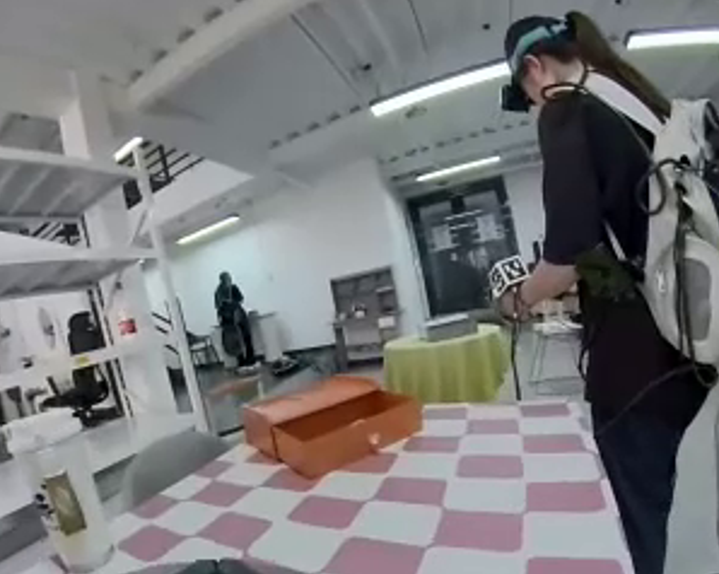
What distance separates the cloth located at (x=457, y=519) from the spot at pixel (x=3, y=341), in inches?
The distance is about 246.5 in.
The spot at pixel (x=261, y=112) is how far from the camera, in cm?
It's about 358.1 cm away.
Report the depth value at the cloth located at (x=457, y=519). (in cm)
35.5 cm from the camera.
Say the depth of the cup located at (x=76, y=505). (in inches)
Around 9.8 in.
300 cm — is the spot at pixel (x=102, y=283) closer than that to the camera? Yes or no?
yes
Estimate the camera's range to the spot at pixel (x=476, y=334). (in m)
The spot at pixel (x=476, y=334) sits about 1.898 m away.
